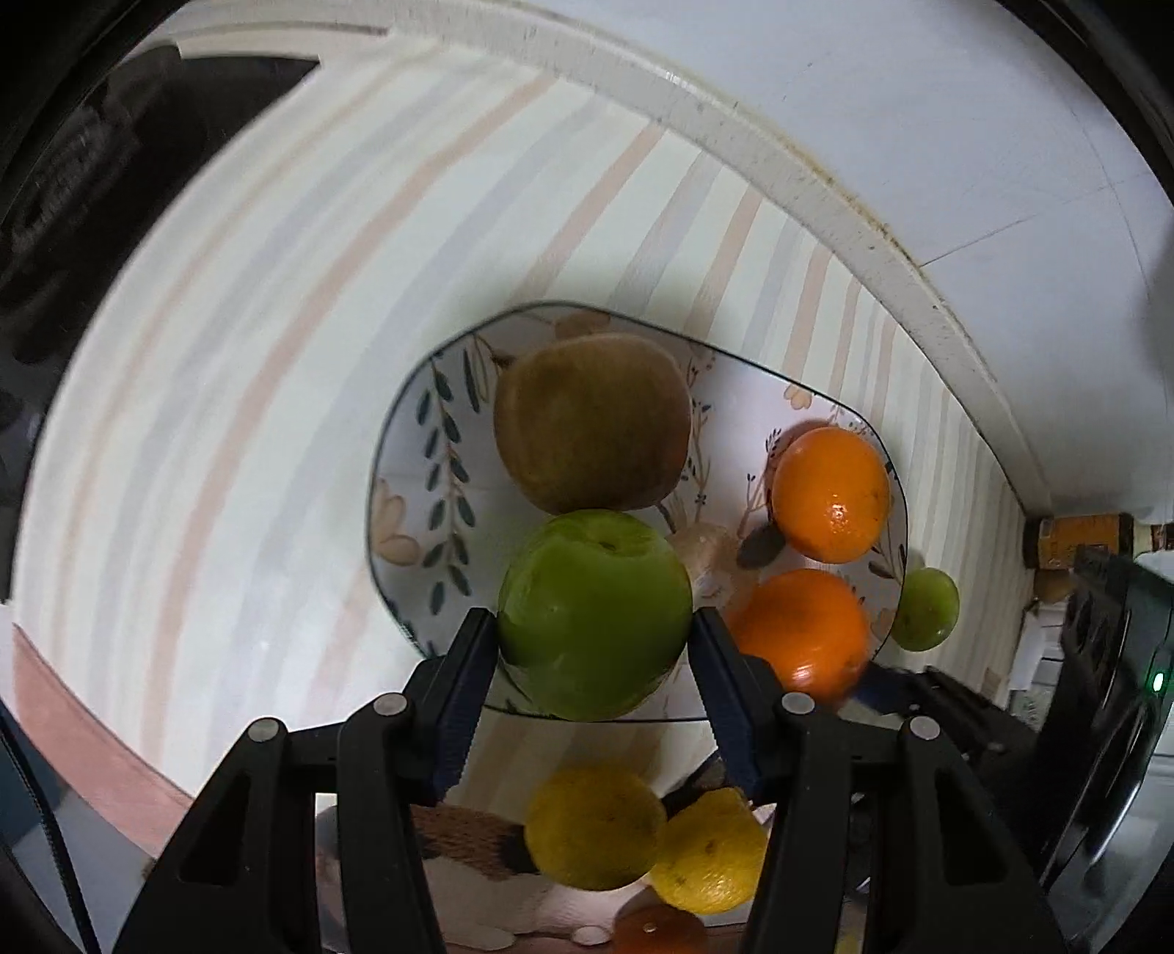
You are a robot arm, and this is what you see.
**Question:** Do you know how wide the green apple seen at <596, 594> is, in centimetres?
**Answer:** 5 centimetres

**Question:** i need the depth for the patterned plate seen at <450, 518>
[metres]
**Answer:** 0.16 metres

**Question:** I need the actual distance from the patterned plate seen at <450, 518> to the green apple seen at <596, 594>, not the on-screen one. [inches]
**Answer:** 3 inches

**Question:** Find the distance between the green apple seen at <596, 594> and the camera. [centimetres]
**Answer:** 10 centimetres

